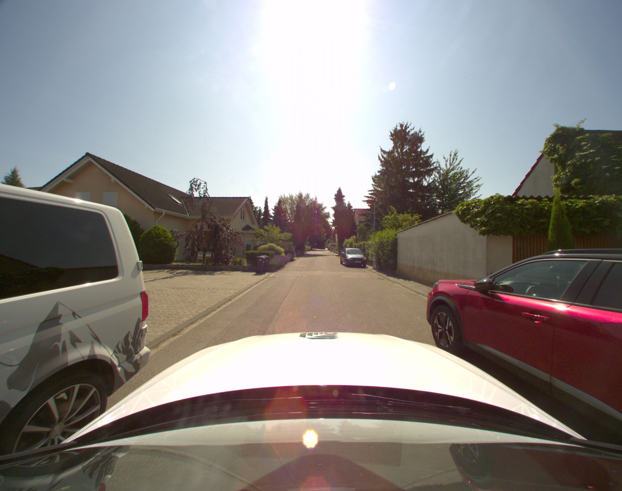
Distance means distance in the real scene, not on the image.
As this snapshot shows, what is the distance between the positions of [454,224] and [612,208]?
10.1 feet

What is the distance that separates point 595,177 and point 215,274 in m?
15.1

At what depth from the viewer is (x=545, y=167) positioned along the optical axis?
28.4ft

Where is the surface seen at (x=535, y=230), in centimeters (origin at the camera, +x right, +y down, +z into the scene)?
(517, -32, 547)

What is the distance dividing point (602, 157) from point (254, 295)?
10.9 m

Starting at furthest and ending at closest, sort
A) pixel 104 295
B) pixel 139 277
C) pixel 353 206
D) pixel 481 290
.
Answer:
pixel 353 206 > pixel 481 290 > pixel 139 277 > pixel 104 295

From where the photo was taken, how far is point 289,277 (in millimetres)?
11431

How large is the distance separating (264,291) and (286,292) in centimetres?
81

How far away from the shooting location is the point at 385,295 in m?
7.19

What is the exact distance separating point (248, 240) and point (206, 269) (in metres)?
11.5

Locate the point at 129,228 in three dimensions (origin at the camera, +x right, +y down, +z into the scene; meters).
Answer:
(-1.78, -0.15, 2.23)

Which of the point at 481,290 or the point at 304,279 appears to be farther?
the point at 304,279

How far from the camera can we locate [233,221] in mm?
21856

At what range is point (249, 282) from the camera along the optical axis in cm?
987

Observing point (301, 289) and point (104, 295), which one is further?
point (301, 289)

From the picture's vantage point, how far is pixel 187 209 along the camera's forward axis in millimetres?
21878

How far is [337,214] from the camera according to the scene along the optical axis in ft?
146

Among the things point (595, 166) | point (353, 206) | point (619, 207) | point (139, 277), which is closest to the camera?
point (139, 277)

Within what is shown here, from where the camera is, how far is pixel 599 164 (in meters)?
6.69

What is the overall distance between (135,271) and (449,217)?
26.7 ft

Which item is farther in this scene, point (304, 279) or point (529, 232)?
point (304, 279)

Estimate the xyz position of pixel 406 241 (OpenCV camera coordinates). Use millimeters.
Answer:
(4427, -129, 11308)

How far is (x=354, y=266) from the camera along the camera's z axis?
17.6m
